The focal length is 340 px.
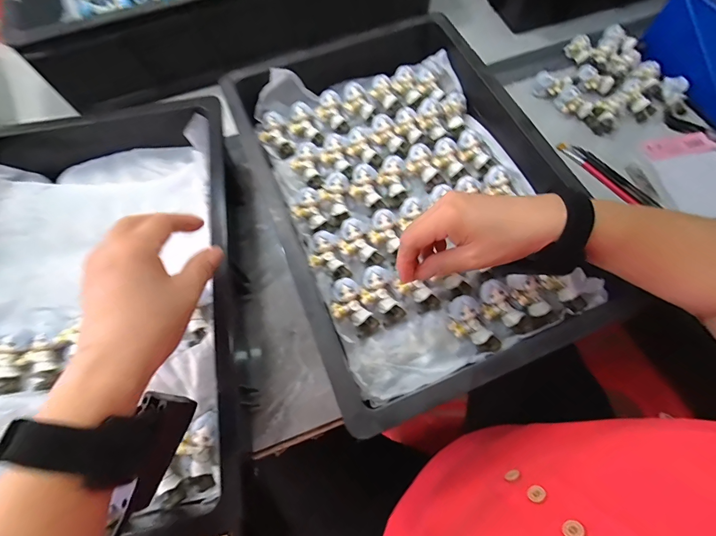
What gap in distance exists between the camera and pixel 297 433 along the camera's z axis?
354 millimetres

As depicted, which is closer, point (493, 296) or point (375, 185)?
point (493, 296)

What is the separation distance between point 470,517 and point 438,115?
17.32 inches

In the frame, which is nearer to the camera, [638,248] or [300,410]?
[638,248]

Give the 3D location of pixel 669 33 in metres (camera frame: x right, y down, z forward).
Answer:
(0.440, -0.331, 0.471)

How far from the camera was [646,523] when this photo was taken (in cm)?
17.3

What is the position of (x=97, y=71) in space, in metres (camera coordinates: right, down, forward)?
(-0.361, -0.273, 0.501)

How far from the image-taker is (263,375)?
14.68 inches

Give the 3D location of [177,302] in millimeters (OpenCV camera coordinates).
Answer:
(-117, 23, 228)

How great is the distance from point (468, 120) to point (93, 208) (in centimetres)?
49.2

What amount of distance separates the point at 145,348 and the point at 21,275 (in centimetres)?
31.2

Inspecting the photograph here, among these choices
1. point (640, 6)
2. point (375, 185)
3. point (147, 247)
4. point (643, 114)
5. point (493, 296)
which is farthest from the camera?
point (640, 6)

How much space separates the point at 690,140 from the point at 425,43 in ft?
1.23

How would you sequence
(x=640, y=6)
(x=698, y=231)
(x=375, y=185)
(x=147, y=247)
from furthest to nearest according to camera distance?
(x=640, y=6) > (x=375, y=185) > (x=698, y=231) > (x=147, y=247)

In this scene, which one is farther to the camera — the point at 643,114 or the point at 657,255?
the point at 643,114

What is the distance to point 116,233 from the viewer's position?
0.730ft

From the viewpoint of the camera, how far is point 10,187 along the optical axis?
41.4 centimetres

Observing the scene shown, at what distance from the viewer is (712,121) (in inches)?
17.28

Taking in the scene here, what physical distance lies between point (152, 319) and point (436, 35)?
488mm

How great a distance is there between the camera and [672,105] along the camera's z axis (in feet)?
1.49

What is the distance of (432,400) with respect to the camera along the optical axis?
0.27 metres

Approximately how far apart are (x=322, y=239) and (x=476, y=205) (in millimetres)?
176

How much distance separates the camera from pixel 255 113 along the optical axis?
1.517ft
